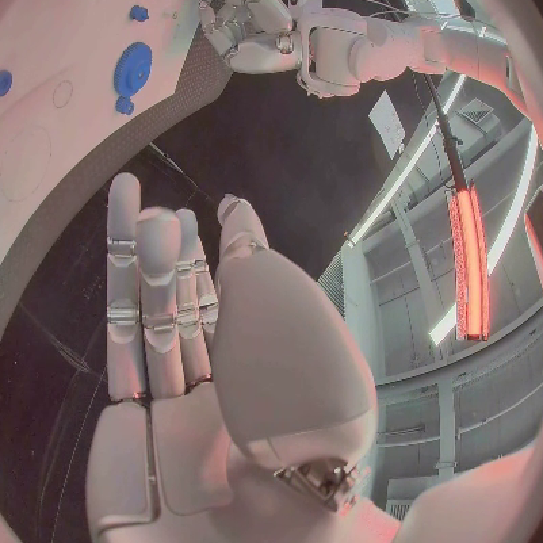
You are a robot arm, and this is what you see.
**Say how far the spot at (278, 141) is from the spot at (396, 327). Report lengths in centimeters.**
Approx. 262.6 cm.

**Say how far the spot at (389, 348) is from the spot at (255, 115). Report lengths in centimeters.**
Approx. 277.0 cm.

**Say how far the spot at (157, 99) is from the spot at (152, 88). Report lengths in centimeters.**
Approx. 3.7 cm.

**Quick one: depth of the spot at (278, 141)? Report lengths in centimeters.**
Approx. 85.1 cm.

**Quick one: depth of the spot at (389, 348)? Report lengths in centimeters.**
Approx. 229.5 cm.

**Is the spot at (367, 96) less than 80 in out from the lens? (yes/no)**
Yes.

